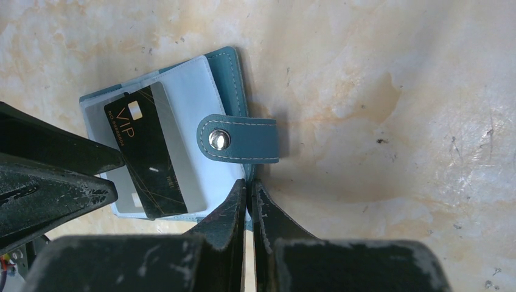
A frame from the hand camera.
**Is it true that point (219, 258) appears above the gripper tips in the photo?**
no

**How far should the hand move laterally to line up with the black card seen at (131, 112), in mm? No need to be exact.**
77 mm left

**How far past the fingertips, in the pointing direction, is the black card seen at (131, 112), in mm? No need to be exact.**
45 mm

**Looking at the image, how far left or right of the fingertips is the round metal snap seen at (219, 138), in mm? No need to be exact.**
13 mm left

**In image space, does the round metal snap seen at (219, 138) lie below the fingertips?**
no

